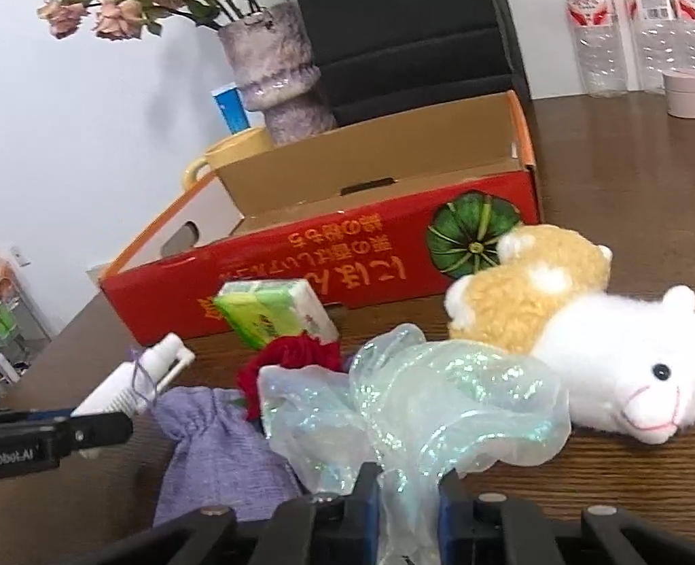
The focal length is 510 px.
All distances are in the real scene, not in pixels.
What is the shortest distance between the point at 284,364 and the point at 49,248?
1.48m

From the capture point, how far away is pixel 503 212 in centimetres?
26.9

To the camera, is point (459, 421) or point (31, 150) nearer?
point (459, 421)

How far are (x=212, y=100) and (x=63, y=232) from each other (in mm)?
740

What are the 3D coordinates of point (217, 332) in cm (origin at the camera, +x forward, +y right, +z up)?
(37.7, -10.0, -3.6)

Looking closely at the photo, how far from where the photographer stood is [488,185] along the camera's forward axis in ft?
0.86

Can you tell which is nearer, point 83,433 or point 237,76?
point 83,433

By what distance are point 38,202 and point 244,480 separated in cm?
144.8

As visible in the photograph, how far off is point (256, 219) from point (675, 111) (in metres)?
0.50

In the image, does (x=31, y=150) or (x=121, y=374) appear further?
(x=31, y=150)

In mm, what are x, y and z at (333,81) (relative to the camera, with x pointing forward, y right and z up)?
(662, -24, 279)

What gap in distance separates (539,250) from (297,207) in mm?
369

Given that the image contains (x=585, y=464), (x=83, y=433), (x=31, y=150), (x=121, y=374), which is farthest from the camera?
(x=31, y=150)

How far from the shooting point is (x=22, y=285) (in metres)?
1.62

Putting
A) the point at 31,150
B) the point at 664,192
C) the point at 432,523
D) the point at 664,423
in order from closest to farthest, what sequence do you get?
the point at 432,523
the point at 664,423
the point at 664,192
the point at 31,150

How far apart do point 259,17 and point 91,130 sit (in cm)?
63.2

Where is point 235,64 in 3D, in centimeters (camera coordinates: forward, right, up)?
(70.6, -17.4, 33.2)

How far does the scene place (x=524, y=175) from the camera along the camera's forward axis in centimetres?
25.6

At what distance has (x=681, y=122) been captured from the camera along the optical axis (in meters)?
0.46

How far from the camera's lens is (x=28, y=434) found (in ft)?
0.60

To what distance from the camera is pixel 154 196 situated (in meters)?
1.10

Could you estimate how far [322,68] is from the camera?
659 millimetres

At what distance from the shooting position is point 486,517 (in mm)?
88
